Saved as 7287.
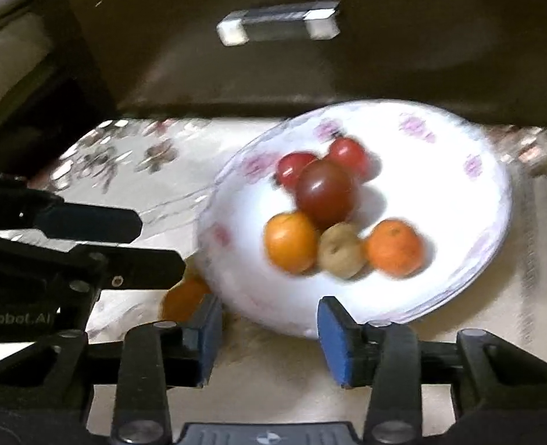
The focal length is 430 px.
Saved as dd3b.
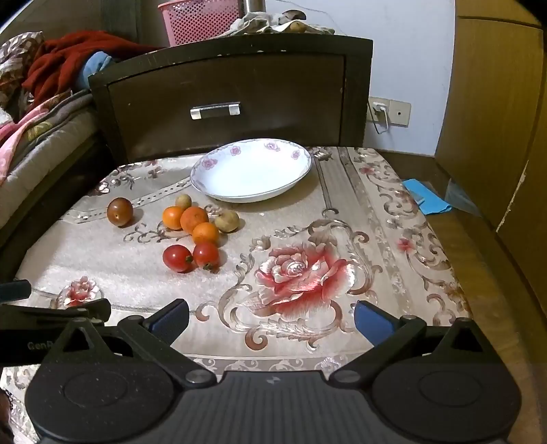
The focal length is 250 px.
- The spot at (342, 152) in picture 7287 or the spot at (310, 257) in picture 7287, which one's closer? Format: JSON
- {"estimate": "spot at (310, 257) in picture 7287"}
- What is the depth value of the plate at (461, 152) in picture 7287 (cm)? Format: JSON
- {"estimate_cm": 24.8}
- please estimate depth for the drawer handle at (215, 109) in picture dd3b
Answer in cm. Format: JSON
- {"estimate_cm": 39.2}
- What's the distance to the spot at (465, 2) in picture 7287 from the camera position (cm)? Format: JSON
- {"estimate_cm": 23.0}
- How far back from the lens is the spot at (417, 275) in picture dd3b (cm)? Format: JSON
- {"estimate_cm": 23.5}
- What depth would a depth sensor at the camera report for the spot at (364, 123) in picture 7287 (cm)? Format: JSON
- {"estimate_cm": 29.4}
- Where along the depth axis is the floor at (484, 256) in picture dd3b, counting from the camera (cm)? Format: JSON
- {"estimate_cm": 56.5}
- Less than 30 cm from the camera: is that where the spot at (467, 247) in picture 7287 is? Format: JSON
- {"estimate": true}
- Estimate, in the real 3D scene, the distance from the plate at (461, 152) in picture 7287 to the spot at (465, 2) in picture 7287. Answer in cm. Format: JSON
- {"estimate_cm": 9.8}
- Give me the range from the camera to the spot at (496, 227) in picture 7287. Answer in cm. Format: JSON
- {"estimate_cm": 19.2}
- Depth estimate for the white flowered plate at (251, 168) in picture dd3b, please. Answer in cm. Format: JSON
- {"estimate_cm": 40.2}
